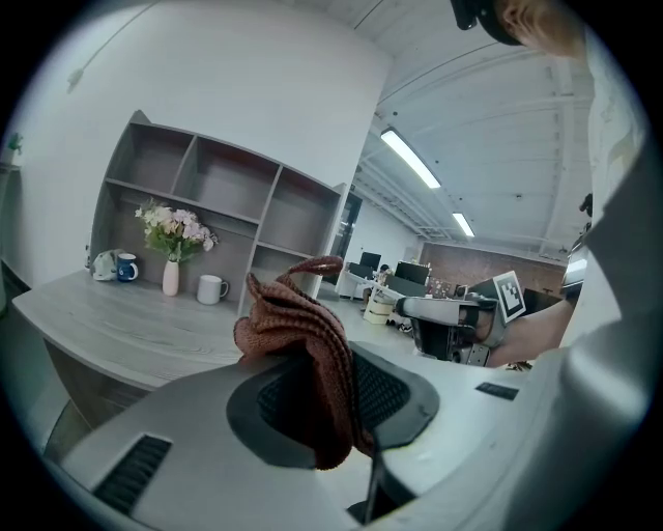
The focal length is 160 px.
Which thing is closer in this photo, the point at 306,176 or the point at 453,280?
the point at 306,176

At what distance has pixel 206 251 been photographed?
0.510m

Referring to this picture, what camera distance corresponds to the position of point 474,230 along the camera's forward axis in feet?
11.303

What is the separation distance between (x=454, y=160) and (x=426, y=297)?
2.134 meters

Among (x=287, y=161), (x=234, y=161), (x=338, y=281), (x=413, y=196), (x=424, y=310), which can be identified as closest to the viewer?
(x=424, y=310)

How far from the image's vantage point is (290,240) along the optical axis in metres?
0.668

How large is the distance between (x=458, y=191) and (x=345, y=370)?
3.613 meters

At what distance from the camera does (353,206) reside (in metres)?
3.763

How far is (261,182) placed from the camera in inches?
22.10

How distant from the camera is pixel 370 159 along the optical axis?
2.430 metres

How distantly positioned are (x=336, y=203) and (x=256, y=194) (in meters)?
0.327

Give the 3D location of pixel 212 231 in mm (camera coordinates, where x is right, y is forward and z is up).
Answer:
(-451, 506, 127)

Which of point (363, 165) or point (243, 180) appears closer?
point (243, 180)

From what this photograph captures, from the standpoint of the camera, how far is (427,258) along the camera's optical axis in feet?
16.434

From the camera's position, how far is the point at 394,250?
4.565m

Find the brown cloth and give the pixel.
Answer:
[300, 342]

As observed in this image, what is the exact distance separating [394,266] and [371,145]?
3500mm

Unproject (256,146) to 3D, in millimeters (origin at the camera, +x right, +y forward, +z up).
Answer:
(-313, 524, 494)
